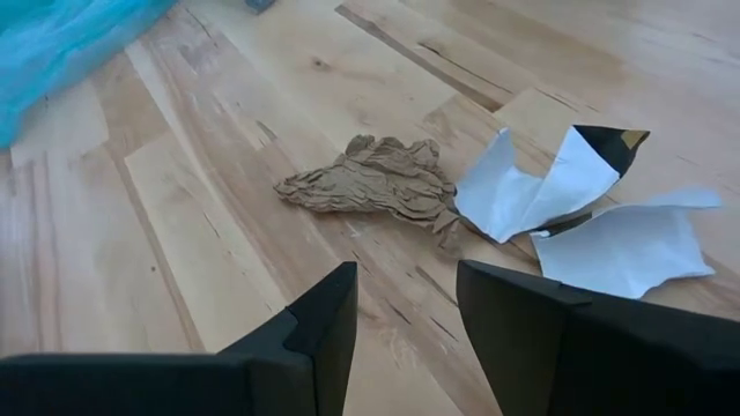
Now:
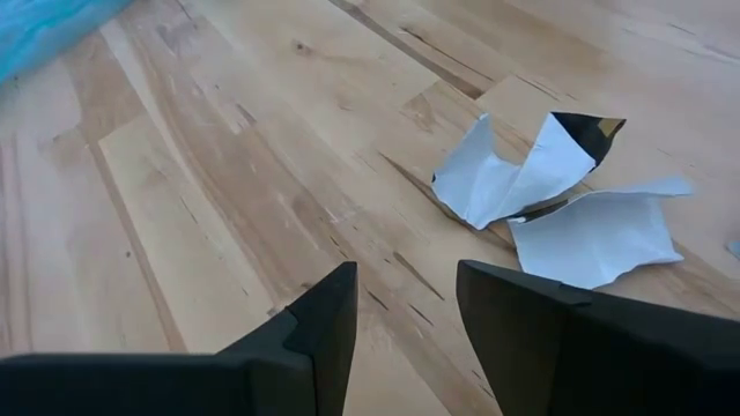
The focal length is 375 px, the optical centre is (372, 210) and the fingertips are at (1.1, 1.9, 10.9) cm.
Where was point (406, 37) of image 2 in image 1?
[423, 52]
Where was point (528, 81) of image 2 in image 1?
[548, 93]
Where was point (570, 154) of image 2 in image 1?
[593, 167]
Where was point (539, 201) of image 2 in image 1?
[562, 214]
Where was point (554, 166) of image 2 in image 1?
[577, 179]
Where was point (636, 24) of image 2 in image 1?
[657, 34]
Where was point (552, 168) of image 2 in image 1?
[574, 181]
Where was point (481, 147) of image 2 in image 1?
[502, 160]
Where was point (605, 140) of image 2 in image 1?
[628, 152]
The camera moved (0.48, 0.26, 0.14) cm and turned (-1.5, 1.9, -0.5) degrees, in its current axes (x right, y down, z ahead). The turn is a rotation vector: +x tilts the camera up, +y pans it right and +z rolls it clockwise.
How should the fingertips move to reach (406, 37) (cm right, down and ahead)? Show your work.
Match in image 1: (423, 52)
Lens distortion: small
Corrected for the turn = (423, 52) rotated by (1.5, -1.9, 0.5) degrees = (412, 41)
Disparity in x = 412 - 406 = 6 px, too small to triangulate
Depth by eye ≈ 28.6 cm
Right of the camera = (x - centre x) · depth / focal length = (406 - 372) · 28.6 / 375 = 2.6 cm
Down from the camera = (y - centre y) · depth / focal length = (37 - 210) · 28.6 / 375 = -13.2 cm
Offset = (right, down, depth) - fingertips = (2.6, -13.2, 28.6) - (1.1, 1.9, 10.9) = (1.5, -15.1, 17.7) cm
Would closing now pinch that exact spot? no
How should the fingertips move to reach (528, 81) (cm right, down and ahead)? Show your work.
Match in image 1: (548, 93)
Lens distortion: small
Corrected for the turn = (548, 93) rotated by (1.5, -1.9, 0.5) degrees = (536, 85)
Disparity in x = 536 - 528 = 8 px, too small to triangulate
Depth by eye ≈ 24.2 cm
Right of the camera ≈ 10.2 cm
Down from the camera ≈ -8.4 cm
Offset = (right, down, depth) - fingertips = (10.2, -8.4, 24.2) - (1.1, 1.9, 10.9) = (9.1, -10.3, 13.3) cm
Would closing now pinch that exact spot? no
